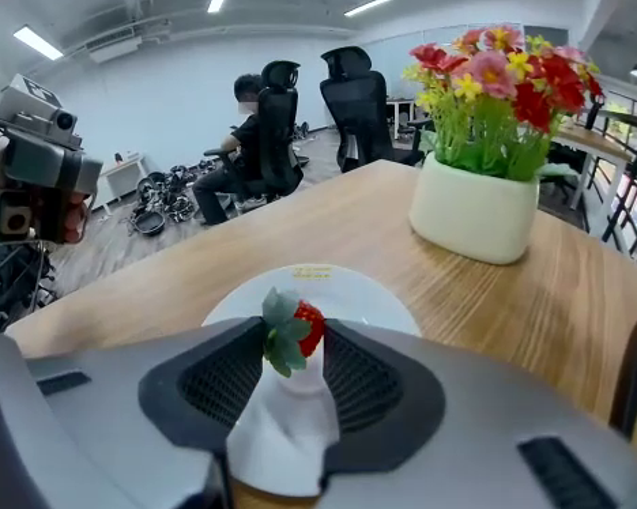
In terms of distance to the camera, between the point at (189,142) and the point at (169,298) the larger belongs to the point at (189,142).
Comparing how far the point at (245,285) and the point at (199,176) are from the camera, the farther is the point at (199,176).
Straight-line distance, the point at (206,44) to the point at (106,225): 397 cm.
The direct distance between the point at (189,142) and the point at (245,285) works out to 469 cm.
Of the point at (106,225) and the point at (165,251), the more remote from the camera is the point at (106,225).
The point at (206,44) appears at a camera distance of 244 cm.
